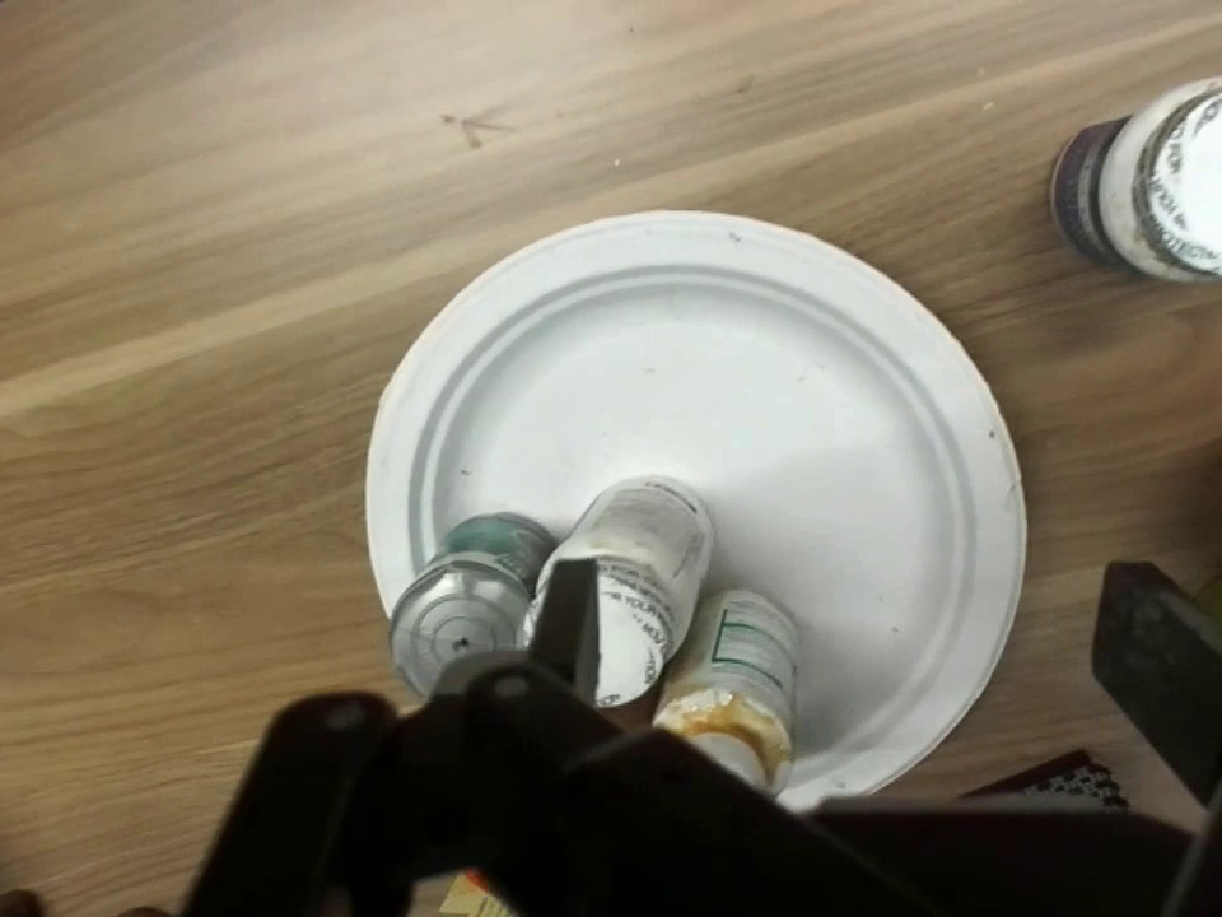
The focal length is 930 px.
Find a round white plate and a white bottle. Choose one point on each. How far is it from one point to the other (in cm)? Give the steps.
Round white plate: pixel (679, 345), depth ~ 30.8 cm
White bottle: pixel (646, 536), depth ~ 27.1 cm
Difference across the image ~ 6.1 cm
Depth difference = 30.8 - 27.1 = 3.7 cm
Total distance = sqrt(difference across the image**2 + depth difference**2) = sqrt(6.1**2 + 3.7**2) = 7.1 cm
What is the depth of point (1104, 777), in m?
0.304
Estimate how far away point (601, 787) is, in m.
0.090
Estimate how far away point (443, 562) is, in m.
0.273
